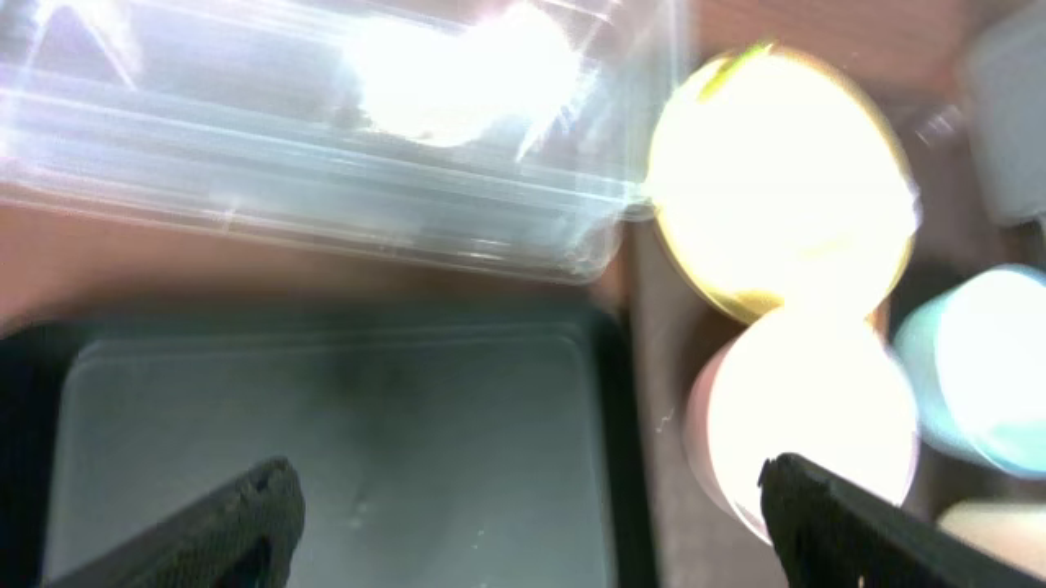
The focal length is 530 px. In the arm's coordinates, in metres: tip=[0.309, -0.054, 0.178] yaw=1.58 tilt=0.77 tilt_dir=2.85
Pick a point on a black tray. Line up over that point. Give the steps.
Black tray: pixel (445, 414)
Going straight down, the gripper lands at: (421, 454)
Offset right in the image ≈ 0.011 m
Offset up in the image ≈ 0.021 m
Image right, in the arm's axes = (cos(yaw), sin(yaw)) = (cos(1.58), sin(1.58)) = (-0.009, 1.000)
Image up, in the arm's axes = (-sin(yaw), cos(yaw)) = (-1.000, -0.009)
Move = offset right × image right + offset up × image up = 0.011 × (-0.009, 1.000) + 0.021 × (-1.000, -0.009) = (-0.021, 0.011) m
New position = tip + move = (0.309, -0.054) + (-0.021, 0.011) = (0.288, -0.043) m
Distance to move = √((-0.021)² + 0.011²) = 0.024 m
Already lined up (within 0.02 m)? 0.024 ≥ 0.02, so no
